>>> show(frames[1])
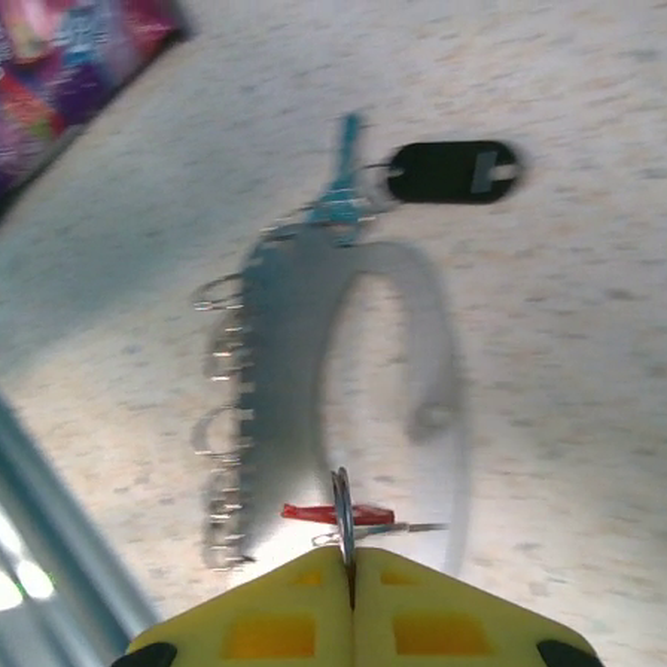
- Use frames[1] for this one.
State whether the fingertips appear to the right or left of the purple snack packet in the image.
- Right.
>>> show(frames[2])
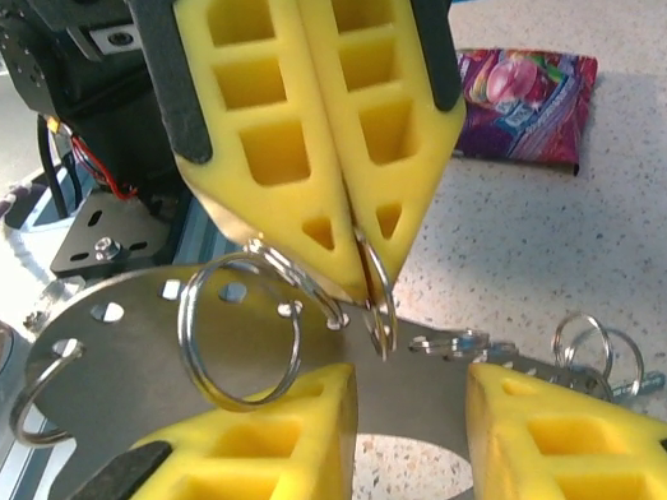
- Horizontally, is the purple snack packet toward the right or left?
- Right.
